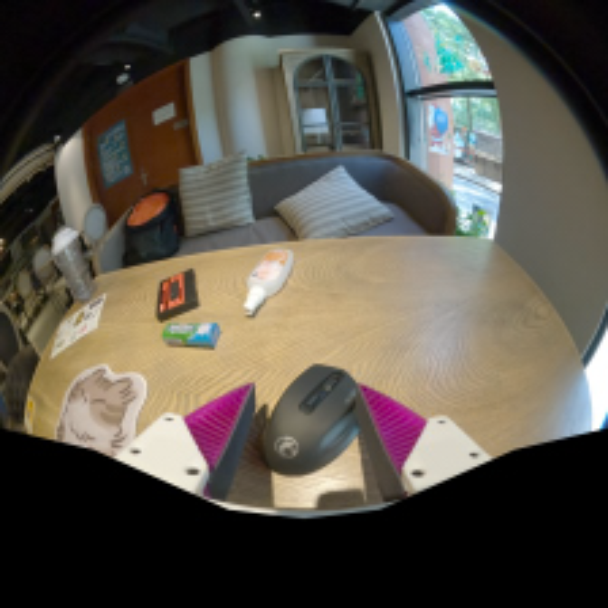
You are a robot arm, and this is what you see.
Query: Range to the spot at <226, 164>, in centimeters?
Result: 110 cm.
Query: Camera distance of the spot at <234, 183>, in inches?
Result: 45 in.
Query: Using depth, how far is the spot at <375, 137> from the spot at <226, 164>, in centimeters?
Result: 159 cm.
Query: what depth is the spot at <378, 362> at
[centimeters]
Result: 25 cm.
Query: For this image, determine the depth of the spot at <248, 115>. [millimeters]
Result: 1845 mm.
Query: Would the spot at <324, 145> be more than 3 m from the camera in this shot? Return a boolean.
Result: False
